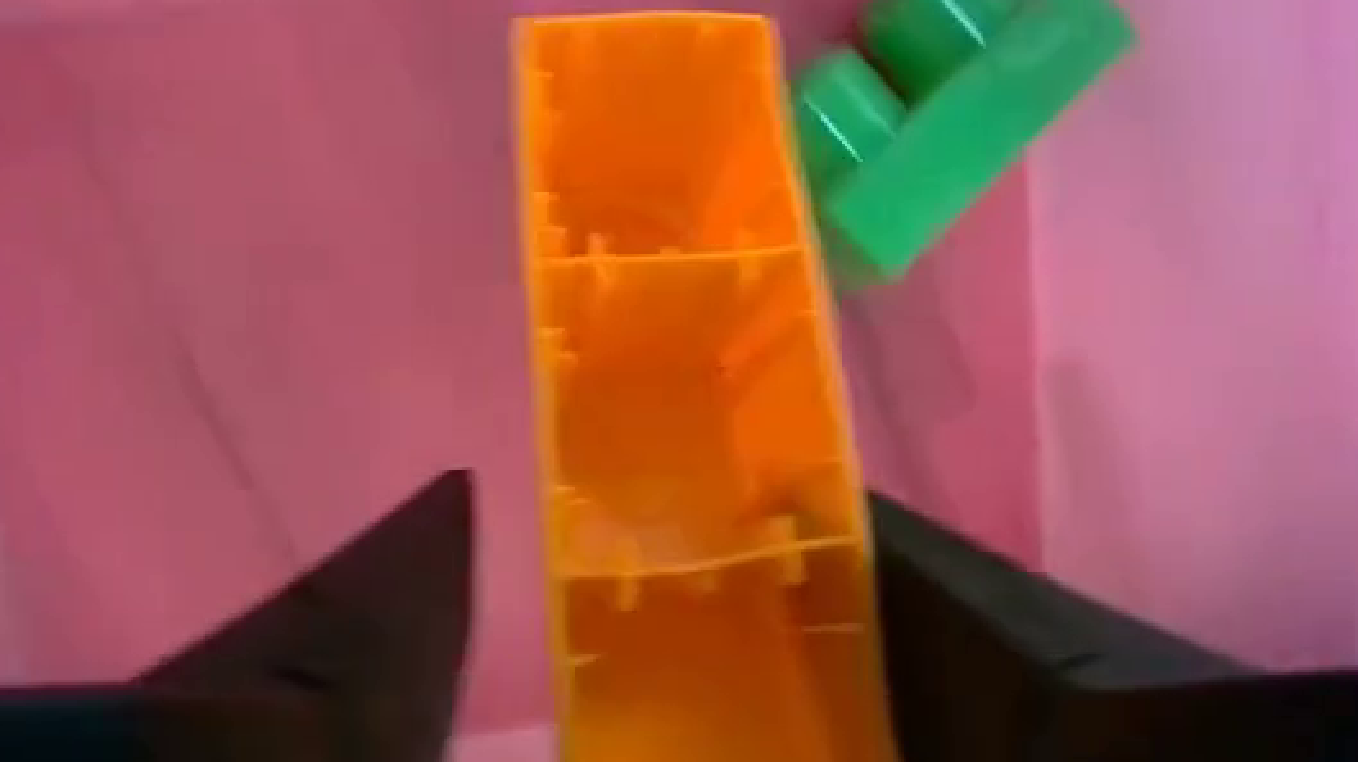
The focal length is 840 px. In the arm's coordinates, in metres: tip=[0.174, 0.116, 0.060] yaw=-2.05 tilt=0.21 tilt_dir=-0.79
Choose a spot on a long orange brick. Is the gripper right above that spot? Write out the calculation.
Long orange brick: pixel (679, 378)
Spot straight below the gripper: (650, 510)
Gap right in the image ≈ 0.004 m
Gap up in the image ≈ 0.017 m
Image right, in the arm's axes = (cos(yaw), sin(yaw)) = (cos(-2.05), sin(-2.05)) = (-0.461, -0.887)
Image up, in the arm's axes = (-sin(yaw), cos(yaw)) = (0.887, -0.461)
Move = gap right · image right + gap up · image up = 0.004 · (-0.461, -0.887) + 0.017 · (0.887, -0.461) = (0.013, -0.011) m
Goal = tip + move = (0.174, 0.116) + (0.013, -0.011) = (0.187, 0.105) m
Distance to move = √(0.013² + (-0.011)²) = 0.017 m
Lined up (within 0.02 m)? 0.017 < 0.02, so yes
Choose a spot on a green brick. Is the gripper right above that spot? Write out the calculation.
Green brick: pixel (961, 106)
Spot straight below the gripper: (650, 510)
Gap right in the image ≈ 0.064 m
Gap up in the image ≈ 0.059 m
Image right, in the arm's axes = (cos(yaw), sin(yaw)) = (cos(-2.05), sin(-2.05)) = (-0.461, -0.887)
Image up, in the arm's axes = (-sin(yaw), cos(yaw)) = (0.887, -0.461)
Move = gap right · image right + gap up · image up = 0.064 · (-0.461, -0.887) + 0.059 · (0.887, -0.461) = (0.023, -0.084) m
Goal = tip + move = (0.174, 0.116) + (0.023, -0.084) = (0.197, 0.032) m
Distance to move = √(0.023² + (-0.084)²) = 0.087 m
Lined up (within 0.02 m)? 0.087 ≥ 0.02, so no
